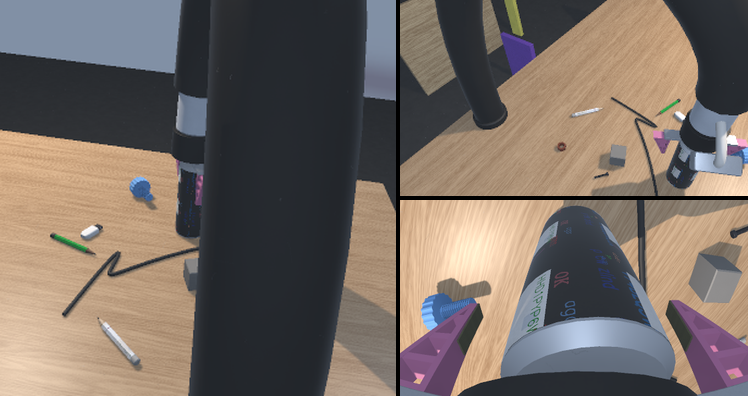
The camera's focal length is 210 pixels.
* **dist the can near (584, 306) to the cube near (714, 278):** 16 centimetres.
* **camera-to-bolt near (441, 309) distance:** 18 centimetres.
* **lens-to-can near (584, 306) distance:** 5 centimetres.
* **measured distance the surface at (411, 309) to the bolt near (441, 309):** 7 centimetres.
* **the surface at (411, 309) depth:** 21 centimetres.
